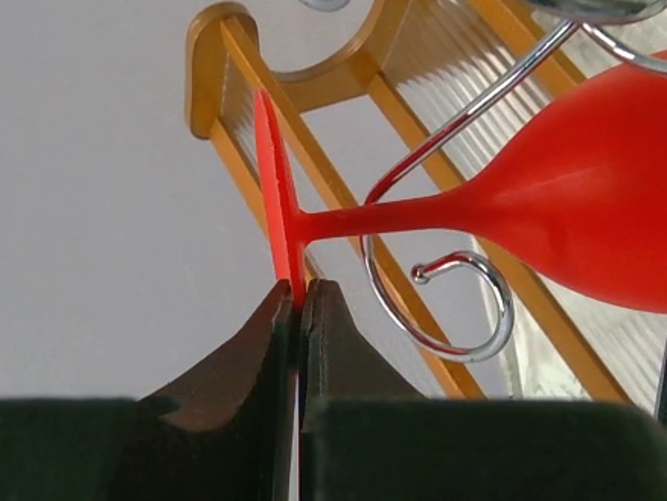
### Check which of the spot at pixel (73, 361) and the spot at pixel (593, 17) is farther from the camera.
the spot at pixel (73, 361)

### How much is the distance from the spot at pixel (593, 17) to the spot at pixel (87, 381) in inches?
19.9 inches

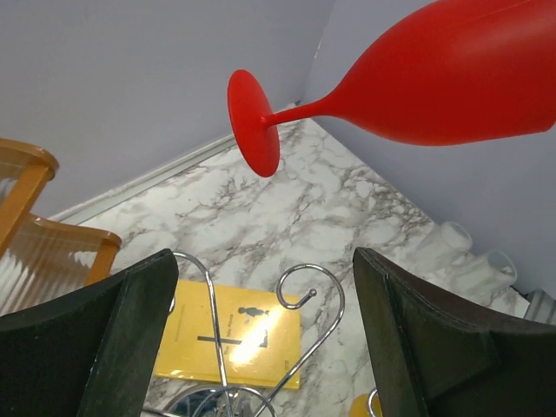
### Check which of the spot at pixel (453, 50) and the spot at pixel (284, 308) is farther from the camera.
the spot at pixel (284, 308)

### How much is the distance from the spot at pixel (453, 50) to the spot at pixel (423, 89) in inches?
0.8 inches

